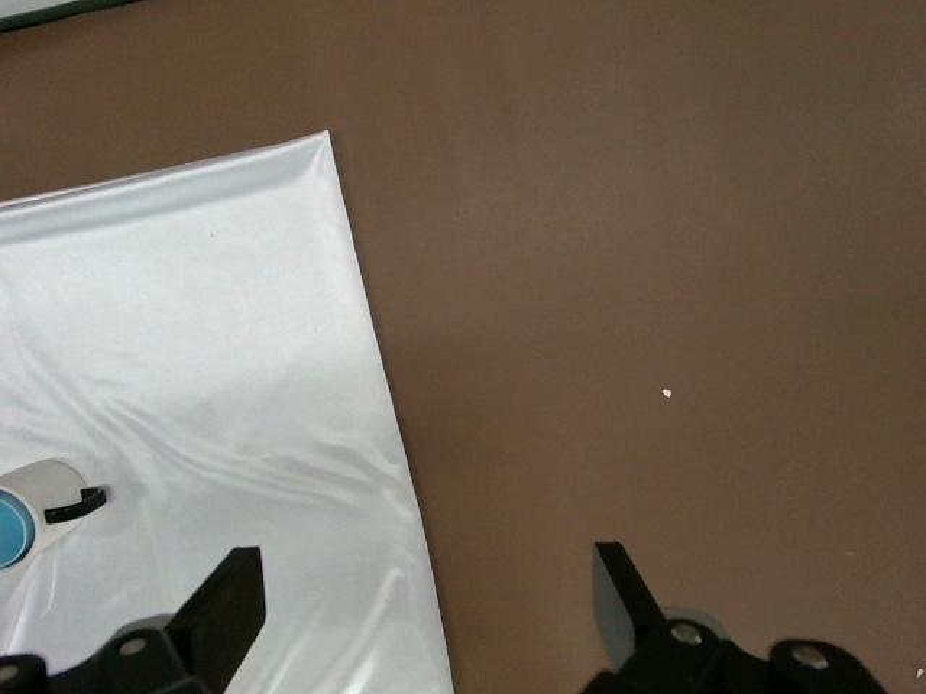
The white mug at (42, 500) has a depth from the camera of 54.9 cm.
